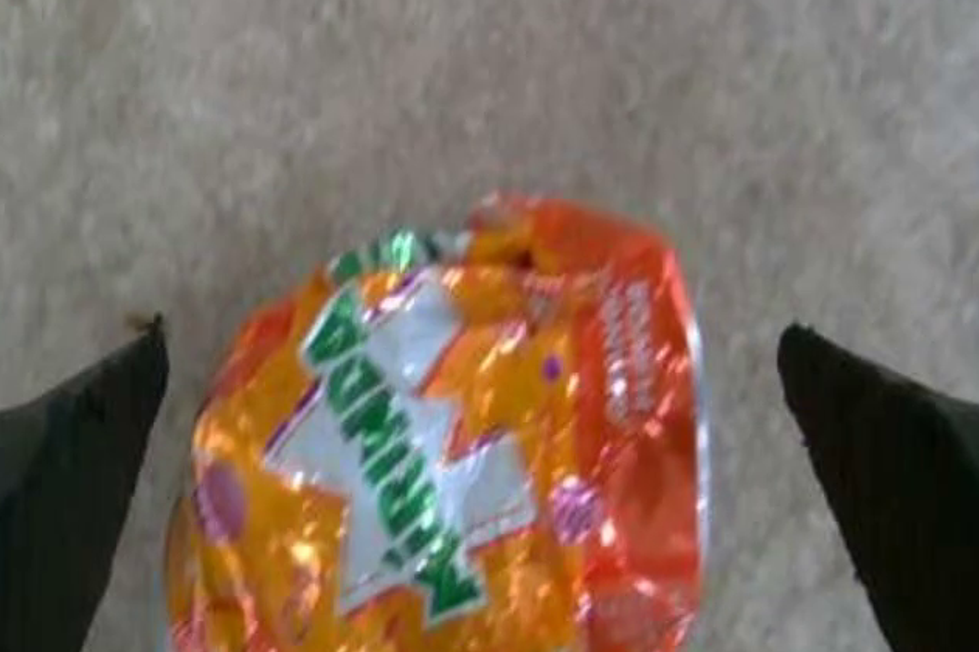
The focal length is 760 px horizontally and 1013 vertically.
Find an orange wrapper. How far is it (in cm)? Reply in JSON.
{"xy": [438, 556], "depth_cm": 11.8}
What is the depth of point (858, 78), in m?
0.152
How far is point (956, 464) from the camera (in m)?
0.087
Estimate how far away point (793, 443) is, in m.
0.158
